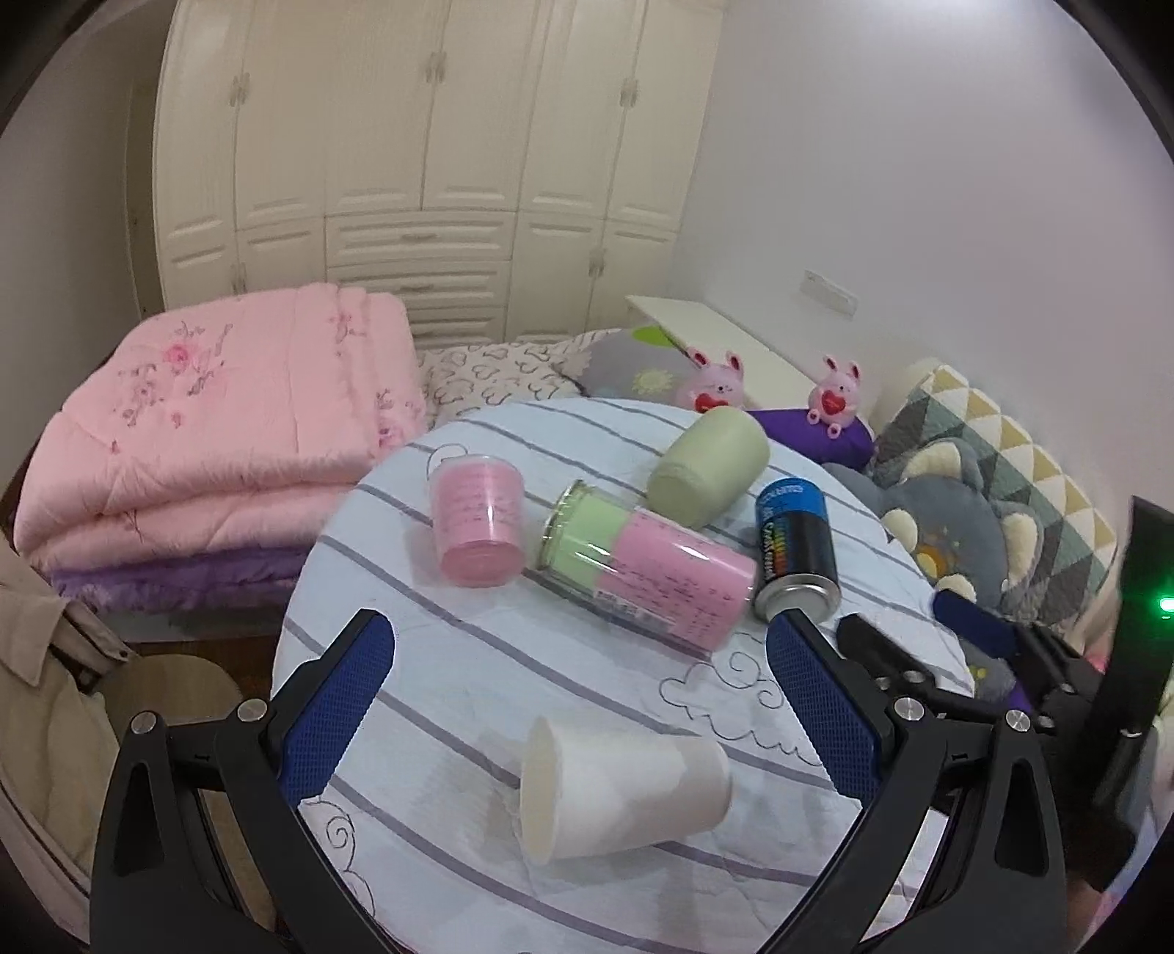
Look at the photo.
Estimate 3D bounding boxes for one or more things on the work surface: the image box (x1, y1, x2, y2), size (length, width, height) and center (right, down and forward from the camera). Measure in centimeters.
white paper cup: [520, 718, 732, 864], [9.3, 6.1, 7.1], [1.8, 14.7, 16.5] cm
pink plastic cup: [429, 454, 525, 588], [6.4, 5.8, 5.8], [-7.2, 3.3, 29.1] cm

